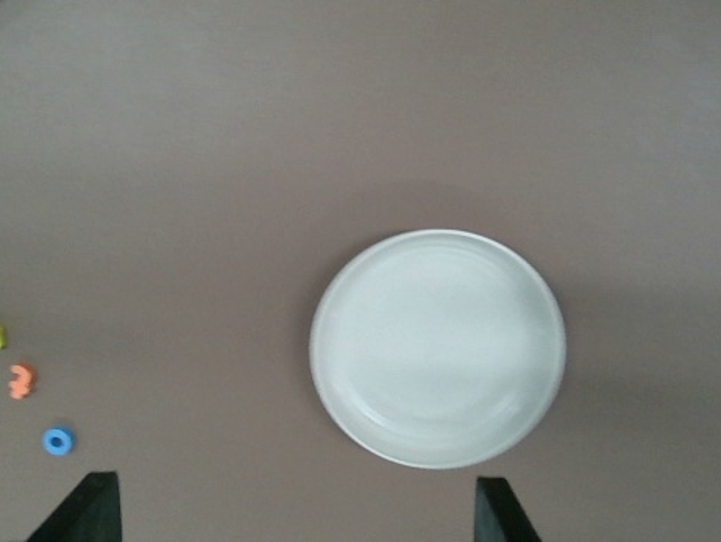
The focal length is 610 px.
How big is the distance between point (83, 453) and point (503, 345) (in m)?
0.38

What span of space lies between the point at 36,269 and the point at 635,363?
509 mm

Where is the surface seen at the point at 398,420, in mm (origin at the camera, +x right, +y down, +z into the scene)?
(32, 127, 513)

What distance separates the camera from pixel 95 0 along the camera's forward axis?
1.510 feet

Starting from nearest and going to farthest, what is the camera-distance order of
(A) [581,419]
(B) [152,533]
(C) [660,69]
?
(C) [660,69] → (A) [581,419] → (B) [152,533]

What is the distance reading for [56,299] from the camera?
0.51m

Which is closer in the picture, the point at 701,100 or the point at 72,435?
the point at 701,100

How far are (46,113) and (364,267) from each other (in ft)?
0.94

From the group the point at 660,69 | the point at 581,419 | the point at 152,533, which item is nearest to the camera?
the point at 660,69

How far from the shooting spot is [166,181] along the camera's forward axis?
48.6 cm

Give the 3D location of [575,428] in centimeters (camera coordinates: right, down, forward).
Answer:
(18.2, 13.4, 51.7)

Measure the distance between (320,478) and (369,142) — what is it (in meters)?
0.29

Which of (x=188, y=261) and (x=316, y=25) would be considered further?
(x=188, y=261)

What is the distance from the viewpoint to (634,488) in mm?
525

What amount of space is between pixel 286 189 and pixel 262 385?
16.8 cm

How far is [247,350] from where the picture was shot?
51.2cm

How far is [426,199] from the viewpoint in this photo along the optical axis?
483 mm

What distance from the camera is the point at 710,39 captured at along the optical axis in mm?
455

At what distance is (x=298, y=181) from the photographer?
0.48m

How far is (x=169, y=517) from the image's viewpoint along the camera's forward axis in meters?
0.54

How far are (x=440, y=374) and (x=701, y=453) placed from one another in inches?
9.20

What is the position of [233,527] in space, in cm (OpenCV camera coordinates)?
(-11.6, 23.3, 54.4)

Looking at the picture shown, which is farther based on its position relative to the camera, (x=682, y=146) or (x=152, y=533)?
(x=152, y=533)
